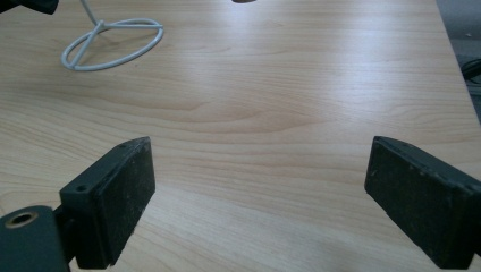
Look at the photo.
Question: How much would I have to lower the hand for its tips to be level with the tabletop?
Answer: The tips are 49 mm up.

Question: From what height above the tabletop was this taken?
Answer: The camera is at 136 mm.

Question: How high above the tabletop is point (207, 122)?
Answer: Its height is 0 mm.

